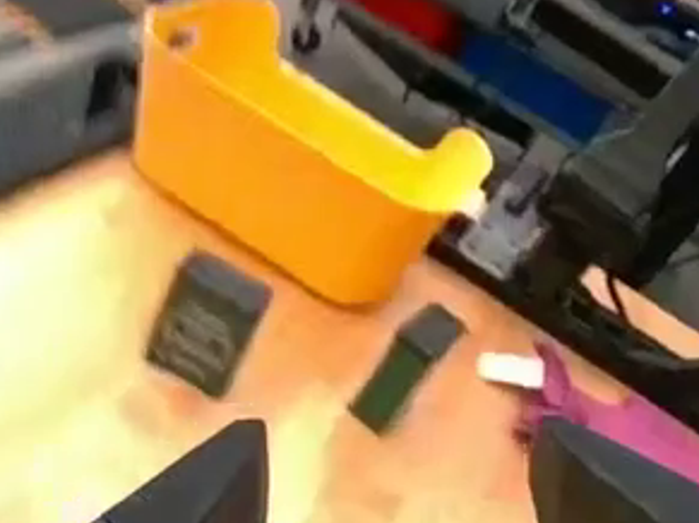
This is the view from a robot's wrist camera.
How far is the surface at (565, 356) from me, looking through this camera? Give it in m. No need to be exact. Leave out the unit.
0.72

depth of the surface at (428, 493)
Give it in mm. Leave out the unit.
521

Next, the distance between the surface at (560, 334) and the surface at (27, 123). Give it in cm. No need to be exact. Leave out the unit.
80

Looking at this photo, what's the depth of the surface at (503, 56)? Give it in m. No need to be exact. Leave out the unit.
2.38

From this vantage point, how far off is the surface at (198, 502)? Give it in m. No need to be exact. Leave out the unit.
0.07

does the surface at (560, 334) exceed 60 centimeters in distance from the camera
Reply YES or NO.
YES

